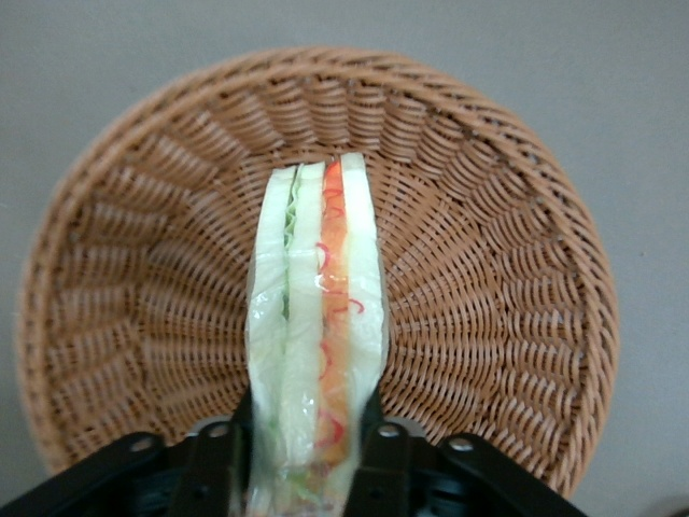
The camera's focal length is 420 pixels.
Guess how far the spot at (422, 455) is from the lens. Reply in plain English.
The picture puts the spot at (422, 455) at a depth of 0.113 m.
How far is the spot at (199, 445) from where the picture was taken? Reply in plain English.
The spot at (199, 445) appears at a camera distance of 0.110 m.
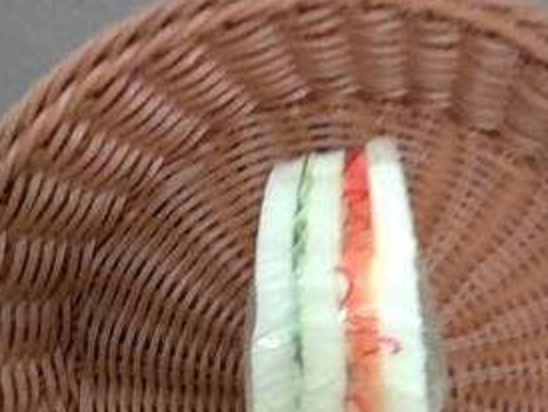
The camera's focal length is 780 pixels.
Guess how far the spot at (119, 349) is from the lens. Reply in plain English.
The picture puts the spot at (119, 349) at a depth of 0.304 m.
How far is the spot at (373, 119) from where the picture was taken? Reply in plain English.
The spot at (373, 119) appears at a camera distance of 0.293 m.
